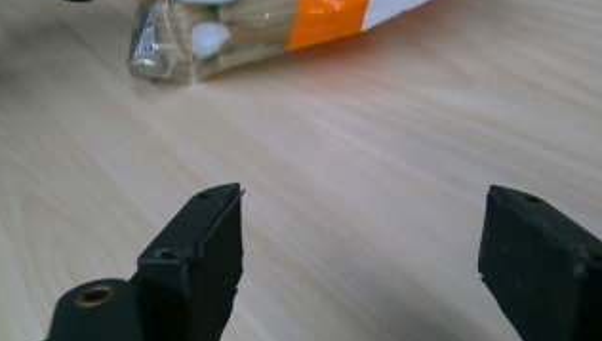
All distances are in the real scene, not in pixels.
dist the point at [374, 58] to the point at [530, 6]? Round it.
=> Roughly 7 cm.
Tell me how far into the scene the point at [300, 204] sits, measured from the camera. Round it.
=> Roughly 17 cm.
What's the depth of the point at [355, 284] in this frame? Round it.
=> Roughly 14 cm.
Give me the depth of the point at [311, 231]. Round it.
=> Roughly 16 cm.
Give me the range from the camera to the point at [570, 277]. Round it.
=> Roughly 6 cm.
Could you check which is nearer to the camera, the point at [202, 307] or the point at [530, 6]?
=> The point at [202, 307].
